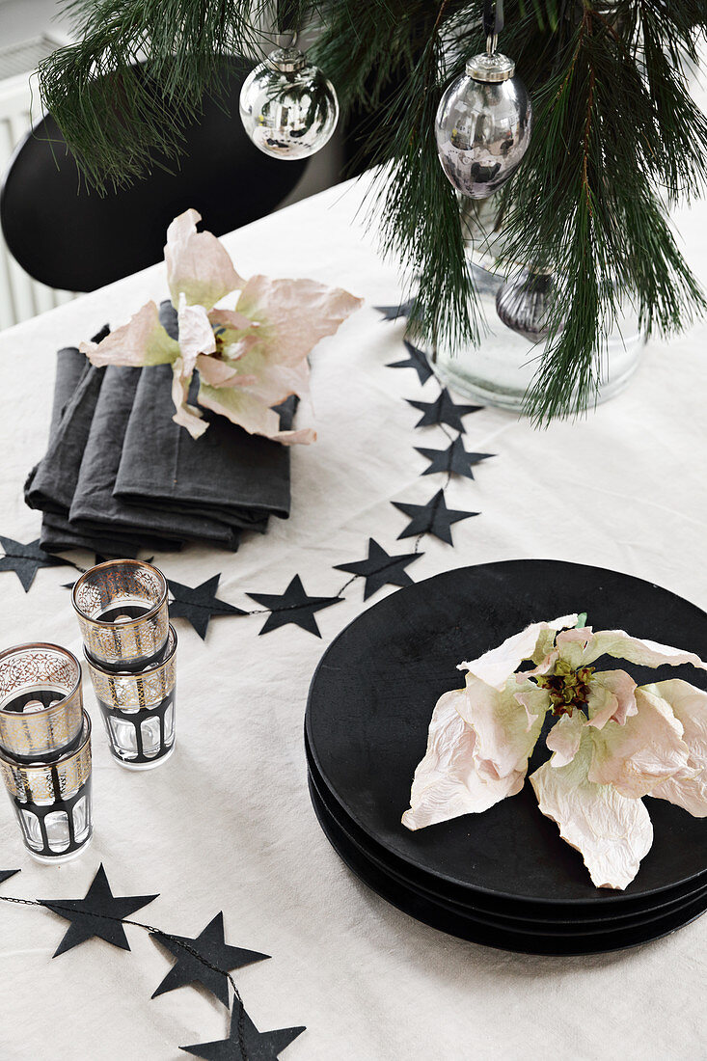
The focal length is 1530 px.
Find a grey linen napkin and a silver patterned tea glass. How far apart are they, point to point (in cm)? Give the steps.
Grey linen napkin: pixel (201, 462), depth ≈ 110.8 cm
Silver patterned tea glass: pixel (139, 709), depth ≈ 91.2 cm
Difference in the image plane ≈ 15.7 cm
Depth difference = 110.8 − 91.2 = 19.6 cm
Total distance = √(difference in the image plane² + depth difference²) = √(15.7² + 19.6²) = 25.1 cm
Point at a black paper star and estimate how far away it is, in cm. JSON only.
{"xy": [95, 913], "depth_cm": 86.1}
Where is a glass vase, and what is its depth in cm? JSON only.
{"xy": [519, 326], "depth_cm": 113.6}
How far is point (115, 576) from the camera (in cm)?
90.9
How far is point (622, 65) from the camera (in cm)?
98.9
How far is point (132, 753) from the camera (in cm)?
93.6
